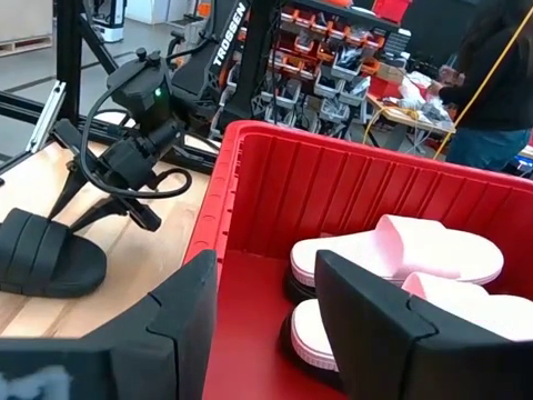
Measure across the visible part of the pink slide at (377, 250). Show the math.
Real size ≈ 26.0 cm
Opposite edges: (291, 252), (496, 248)
Size in pixels = sqrt((496 - 291)^2 + (252 - 248)^2) = 205 px
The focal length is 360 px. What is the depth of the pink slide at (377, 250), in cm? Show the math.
Distance = focal length * real size / size in pixels = 360 * 26.0 / 205 = 45.7 cm
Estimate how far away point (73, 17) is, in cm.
62.0
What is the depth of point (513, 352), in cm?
4.0
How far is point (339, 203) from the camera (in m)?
0.521
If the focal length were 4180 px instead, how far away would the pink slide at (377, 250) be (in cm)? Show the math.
Distance = focal length * real size / size in pixels = 4180 * 26.0 / 205 = 530.1 cm
